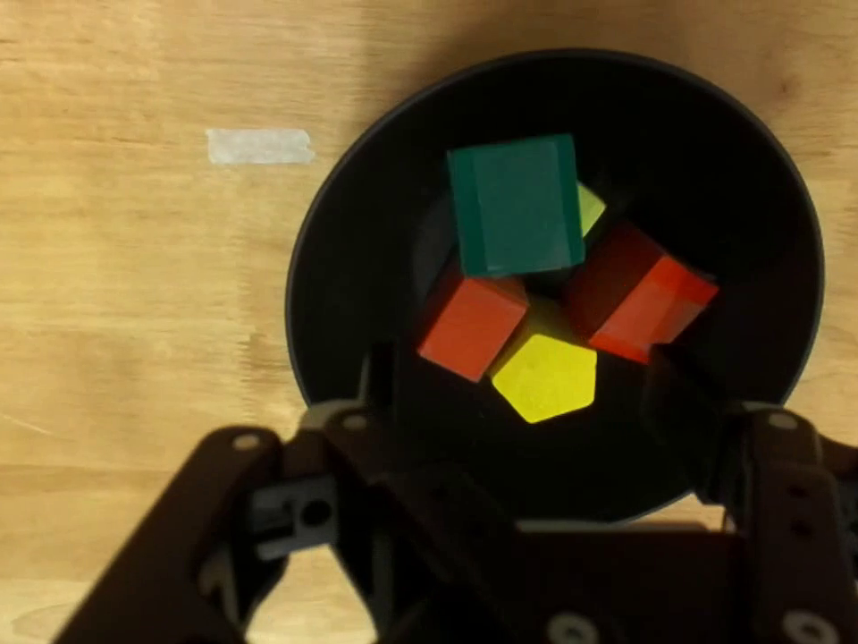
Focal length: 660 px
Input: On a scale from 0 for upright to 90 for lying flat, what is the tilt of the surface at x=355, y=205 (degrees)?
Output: ~23°
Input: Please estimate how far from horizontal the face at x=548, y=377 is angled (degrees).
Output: ~1°
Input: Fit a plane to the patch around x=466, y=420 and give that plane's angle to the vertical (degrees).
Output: ~39°
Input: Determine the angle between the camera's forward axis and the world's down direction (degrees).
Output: ~25°
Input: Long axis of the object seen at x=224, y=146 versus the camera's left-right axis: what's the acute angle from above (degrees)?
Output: ~0°
